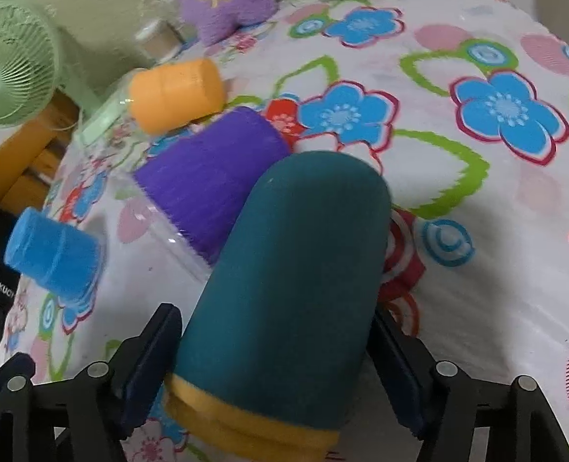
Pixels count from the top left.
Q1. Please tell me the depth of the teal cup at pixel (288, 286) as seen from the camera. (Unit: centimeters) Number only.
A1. 8.4

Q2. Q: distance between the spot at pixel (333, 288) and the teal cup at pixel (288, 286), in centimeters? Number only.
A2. 1.3

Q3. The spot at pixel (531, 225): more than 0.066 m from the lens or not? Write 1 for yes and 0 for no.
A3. 1

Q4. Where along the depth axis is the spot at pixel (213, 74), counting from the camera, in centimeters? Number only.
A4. 23.7

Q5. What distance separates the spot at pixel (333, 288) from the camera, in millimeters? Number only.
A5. 86

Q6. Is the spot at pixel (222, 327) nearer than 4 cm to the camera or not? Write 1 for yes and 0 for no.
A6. 0

